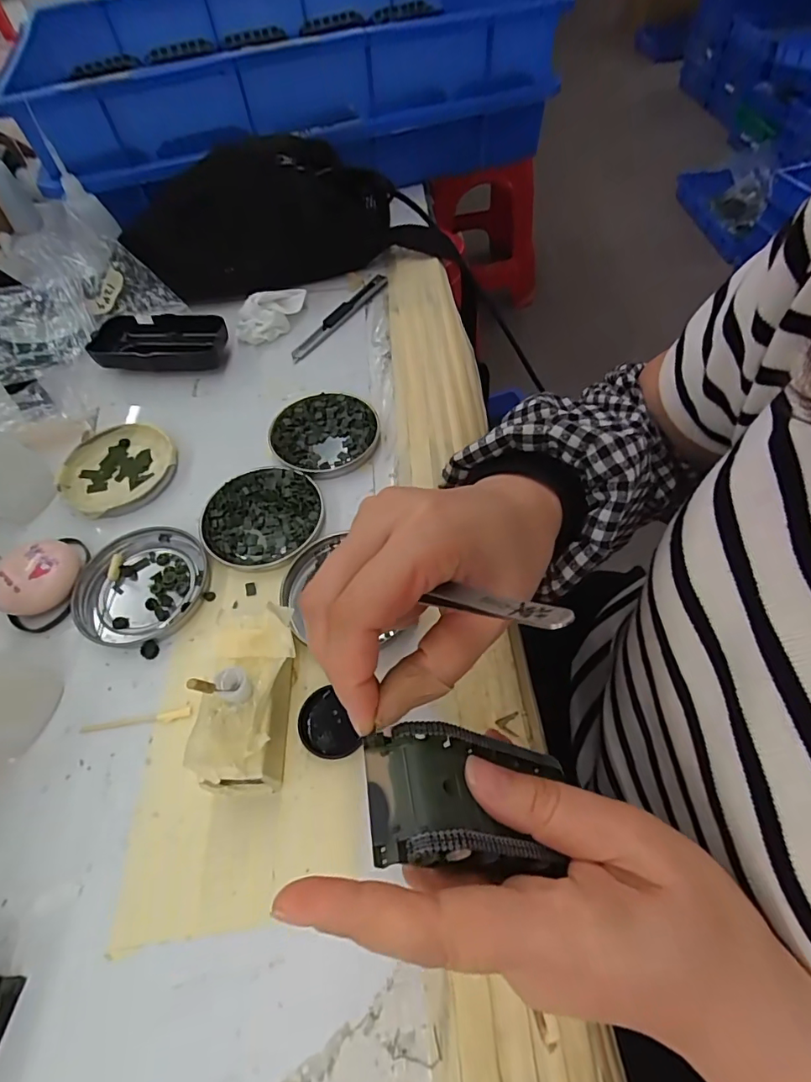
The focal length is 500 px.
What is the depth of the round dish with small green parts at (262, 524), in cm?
33.0
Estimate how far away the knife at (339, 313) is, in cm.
45.0
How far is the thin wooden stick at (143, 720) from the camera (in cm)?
26.5
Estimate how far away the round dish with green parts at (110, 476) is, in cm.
36.5
